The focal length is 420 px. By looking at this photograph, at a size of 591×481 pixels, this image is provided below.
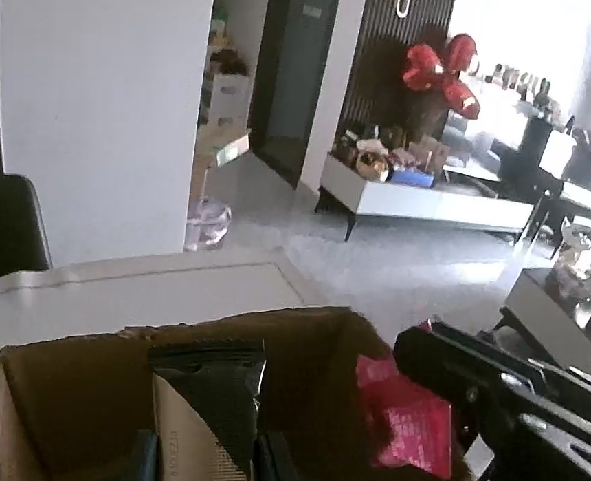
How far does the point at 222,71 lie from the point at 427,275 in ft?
7.586

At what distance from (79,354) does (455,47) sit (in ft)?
9.363

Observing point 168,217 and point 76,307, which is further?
point 168,217

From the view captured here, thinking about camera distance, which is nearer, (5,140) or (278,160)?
(5,140)

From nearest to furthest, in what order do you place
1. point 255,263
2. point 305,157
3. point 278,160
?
point 255,263 → point 305,157 → point 278,160

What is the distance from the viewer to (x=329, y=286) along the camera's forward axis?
1.990 meters

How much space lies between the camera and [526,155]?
3249mm

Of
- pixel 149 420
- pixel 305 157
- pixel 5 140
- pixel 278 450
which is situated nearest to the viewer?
pixel 278 450

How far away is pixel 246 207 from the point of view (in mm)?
2501

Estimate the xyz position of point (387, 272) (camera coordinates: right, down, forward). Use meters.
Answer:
(0.504, 0.159, 2.265)

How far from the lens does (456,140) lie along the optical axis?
2.862 meters

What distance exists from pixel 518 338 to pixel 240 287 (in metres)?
1.808

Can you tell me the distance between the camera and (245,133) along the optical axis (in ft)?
6.662

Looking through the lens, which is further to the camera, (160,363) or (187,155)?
(187,155)

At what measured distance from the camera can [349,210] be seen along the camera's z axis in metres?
2.378

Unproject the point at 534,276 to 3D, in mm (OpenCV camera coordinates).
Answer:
(1169, 101, 1815)

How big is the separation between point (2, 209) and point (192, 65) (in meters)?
0.867

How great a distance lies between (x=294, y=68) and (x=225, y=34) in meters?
1.096

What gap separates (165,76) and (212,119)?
92.07 inches

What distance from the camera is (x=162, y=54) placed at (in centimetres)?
110.9

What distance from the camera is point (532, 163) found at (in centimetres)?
322.2

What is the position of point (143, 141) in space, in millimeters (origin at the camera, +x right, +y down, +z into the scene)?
(-444, -319, 1219)

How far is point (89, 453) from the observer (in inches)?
9.68
